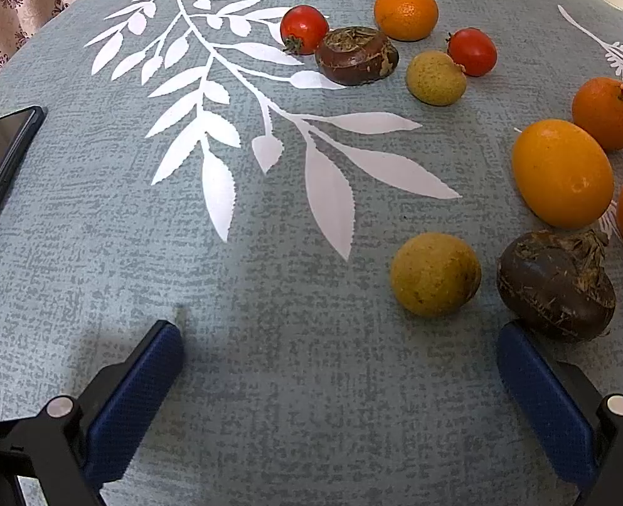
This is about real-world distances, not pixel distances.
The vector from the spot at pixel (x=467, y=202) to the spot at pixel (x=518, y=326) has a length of 58 mm.
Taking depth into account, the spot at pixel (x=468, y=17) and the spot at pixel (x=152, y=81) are 214 mm apart.
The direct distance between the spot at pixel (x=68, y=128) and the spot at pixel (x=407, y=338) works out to 202 mm.
